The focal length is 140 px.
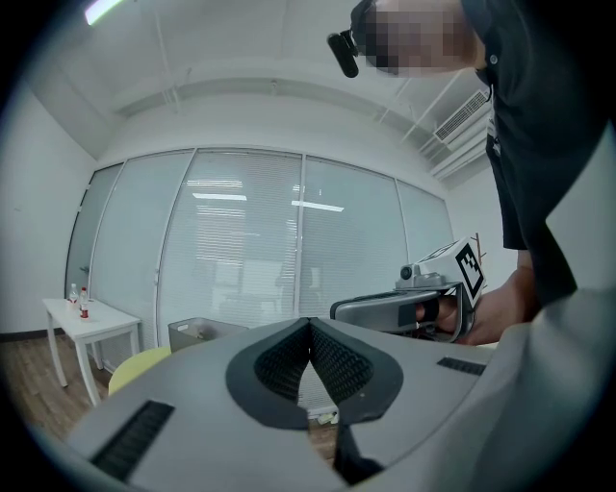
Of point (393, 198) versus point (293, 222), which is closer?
point (293, 222)

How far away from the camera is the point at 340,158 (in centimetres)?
136.0

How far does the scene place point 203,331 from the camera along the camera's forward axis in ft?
2.198

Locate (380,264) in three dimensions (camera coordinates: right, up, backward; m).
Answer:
(0.623, -0.149, -1.195)

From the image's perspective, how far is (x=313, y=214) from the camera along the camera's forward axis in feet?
3.805

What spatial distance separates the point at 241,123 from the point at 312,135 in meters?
0.803

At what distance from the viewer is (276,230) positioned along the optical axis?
107.2 centimetres

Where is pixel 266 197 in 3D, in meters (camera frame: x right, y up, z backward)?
(-0.347, 0.406, -1.110)

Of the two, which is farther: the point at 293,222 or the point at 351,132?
the point at 351,132

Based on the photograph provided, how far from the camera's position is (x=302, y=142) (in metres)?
1.309

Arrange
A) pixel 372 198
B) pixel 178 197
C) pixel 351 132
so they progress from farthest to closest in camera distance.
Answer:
pixel 351 132, pixel 372 198, pixel 178 197

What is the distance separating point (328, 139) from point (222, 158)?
3.677 ft

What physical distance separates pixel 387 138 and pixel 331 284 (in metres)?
2.185

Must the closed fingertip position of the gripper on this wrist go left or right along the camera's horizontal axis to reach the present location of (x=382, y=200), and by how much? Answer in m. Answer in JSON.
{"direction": "right", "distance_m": 0.746}

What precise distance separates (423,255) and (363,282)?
0.851 metres

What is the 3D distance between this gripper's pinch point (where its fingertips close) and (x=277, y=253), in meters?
0.956

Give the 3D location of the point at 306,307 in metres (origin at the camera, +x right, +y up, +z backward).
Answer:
(-0.020, -0.430, -0.989)

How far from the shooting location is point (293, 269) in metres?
1.034

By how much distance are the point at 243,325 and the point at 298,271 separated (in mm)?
546

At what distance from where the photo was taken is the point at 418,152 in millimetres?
1819

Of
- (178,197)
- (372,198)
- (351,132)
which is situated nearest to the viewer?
(178,197)

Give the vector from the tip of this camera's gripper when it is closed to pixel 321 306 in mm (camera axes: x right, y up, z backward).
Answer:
(84, -373, -905)

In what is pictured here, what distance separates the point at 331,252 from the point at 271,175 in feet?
2.727

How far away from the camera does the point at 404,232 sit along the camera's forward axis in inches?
52.97

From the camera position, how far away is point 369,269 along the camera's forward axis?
116.0 centimetres

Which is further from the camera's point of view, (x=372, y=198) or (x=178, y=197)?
(x=372, y=198)

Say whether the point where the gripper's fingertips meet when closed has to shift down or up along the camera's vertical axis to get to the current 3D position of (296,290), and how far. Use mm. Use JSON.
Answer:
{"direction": "down", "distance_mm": 250}
